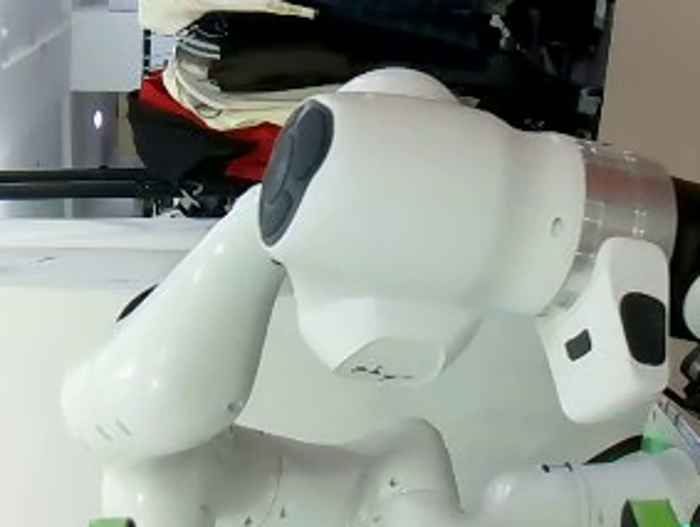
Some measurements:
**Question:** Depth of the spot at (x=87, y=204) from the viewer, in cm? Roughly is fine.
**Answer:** The spot at (x=87, y=204) sits about 270 cm away.

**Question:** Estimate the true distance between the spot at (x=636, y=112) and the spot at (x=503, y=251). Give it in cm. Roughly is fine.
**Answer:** I'd say 59 cm.

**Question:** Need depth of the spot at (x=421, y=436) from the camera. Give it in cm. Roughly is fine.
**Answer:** The camera is 101 cm from the spot at (x=421, y=436).

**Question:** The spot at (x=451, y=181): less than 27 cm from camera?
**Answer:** no

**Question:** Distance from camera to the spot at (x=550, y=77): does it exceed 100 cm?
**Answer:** yes

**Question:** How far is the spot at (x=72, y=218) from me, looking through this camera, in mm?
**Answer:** It's roughly 2453 mm from the lens.

